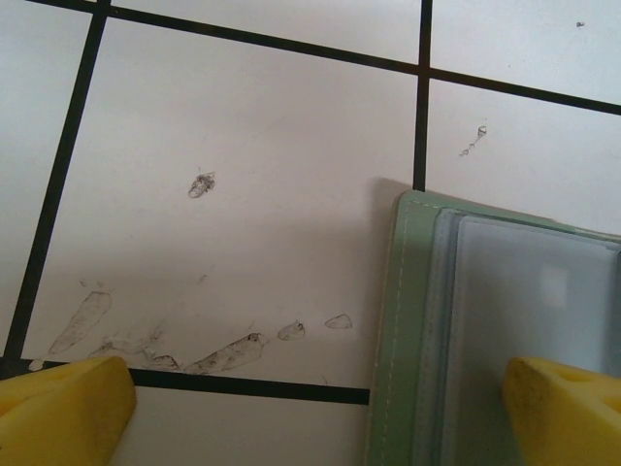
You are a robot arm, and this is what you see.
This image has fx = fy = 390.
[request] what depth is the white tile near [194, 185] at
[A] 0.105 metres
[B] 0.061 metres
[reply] A
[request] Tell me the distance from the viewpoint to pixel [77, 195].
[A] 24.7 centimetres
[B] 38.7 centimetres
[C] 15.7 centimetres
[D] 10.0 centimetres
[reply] D
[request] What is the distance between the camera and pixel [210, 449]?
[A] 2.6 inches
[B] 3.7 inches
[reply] B
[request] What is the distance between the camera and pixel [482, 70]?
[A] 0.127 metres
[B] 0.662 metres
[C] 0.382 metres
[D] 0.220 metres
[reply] A
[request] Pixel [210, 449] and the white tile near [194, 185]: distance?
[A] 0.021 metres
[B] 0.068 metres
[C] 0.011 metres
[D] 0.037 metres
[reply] B
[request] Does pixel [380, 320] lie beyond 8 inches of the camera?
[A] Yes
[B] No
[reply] B
